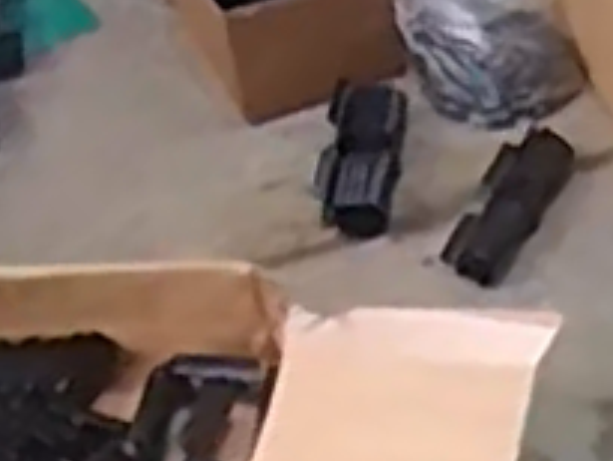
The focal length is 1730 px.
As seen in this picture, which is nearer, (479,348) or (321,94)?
(479,348)

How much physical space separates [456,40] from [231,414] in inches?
15.73

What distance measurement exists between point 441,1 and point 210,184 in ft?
0.719

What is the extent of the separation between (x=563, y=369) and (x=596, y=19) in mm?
307

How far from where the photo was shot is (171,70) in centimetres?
134.0

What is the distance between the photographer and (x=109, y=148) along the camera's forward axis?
1294 millimetres

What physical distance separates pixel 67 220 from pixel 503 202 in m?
0.315

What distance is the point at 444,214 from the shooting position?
3.948 ft

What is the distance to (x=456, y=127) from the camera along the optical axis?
125.7 cm

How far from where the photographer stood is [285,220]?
4.055 feet

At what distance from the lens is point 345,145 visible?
122.0cm

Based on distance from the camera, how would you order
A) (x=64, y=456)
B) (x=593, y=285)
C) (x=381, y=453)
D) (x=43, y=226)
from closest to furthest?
(x=381, y=453) < (x=64, y=456) < (x=593, y=285) < (x=43, y=226)

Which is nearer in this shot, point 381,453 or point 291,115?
point 381,453

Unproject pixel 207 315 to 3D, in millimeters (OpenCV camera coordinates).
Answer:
(-57, 50, 1019)

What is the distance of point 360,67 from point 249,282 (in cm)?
31.4

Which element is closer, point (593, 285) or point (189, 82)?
point (593, 285)

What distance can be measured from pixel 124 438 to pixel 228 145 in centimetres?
32.8

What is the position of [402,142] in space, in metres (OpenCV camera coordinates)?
(0.067, -0.062, 1.222)

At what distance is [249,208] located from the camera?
1246 mm

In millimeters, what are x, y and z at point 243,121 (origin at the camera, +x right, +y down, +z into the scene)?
(-46, -80, 1285)

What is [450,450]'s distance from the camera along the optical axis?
85.0 cm

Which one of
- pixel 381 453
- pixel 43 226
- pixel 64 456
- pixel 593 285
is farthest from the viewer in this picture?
pixel 43 226

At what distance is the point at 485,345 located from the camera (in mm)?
920
